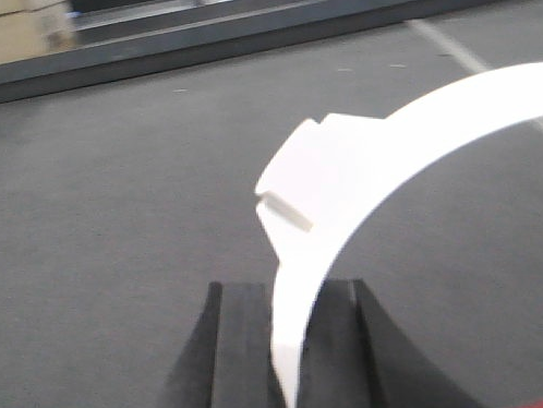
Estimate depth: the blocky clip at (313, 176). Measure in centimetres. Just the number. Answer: 11.2
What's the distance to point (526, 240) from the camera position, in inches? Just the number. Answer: 21.1
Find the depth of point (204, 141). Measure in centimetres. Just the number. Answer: 81.5
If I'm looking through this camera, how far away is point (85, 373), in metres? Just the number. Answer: 0.497
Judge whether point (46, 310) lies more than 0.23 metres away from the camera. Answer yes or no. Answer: Yes.
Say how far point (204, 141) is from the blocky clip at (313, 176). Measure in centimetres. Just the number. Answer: 71.8
